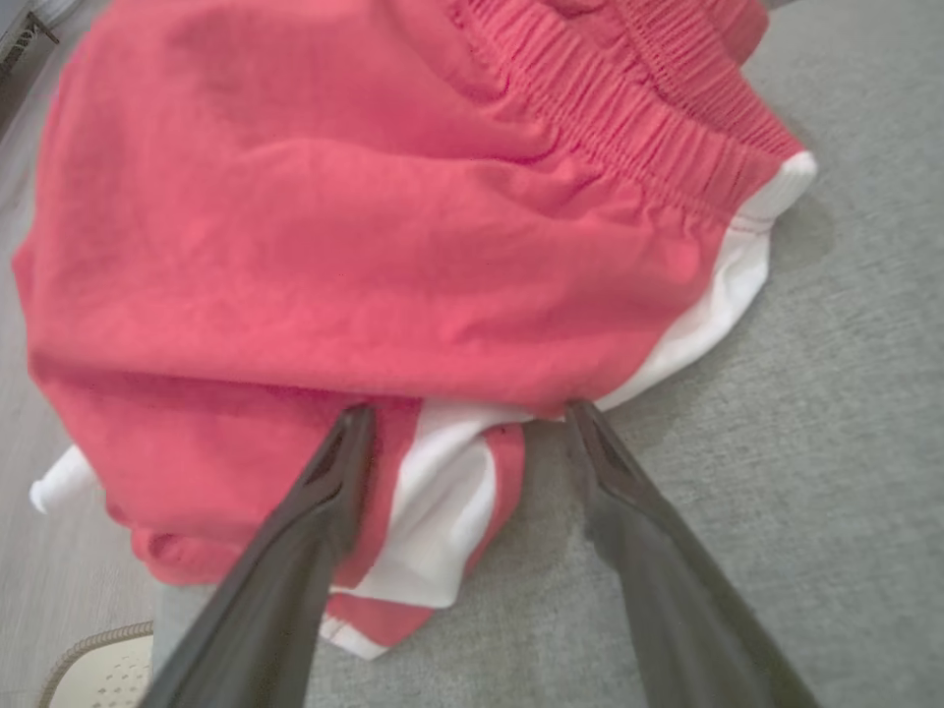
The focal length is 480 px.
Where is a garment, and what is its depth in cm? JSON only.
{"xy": [351, 216], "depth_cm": 9.6}
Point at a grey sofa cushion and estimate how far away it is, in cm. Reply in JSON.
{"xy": [901, 412], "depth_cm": 9.4}
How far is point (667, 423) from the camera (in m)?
0.11
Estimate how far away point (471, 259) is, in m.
0.10
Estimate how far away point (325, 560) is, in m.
0.08
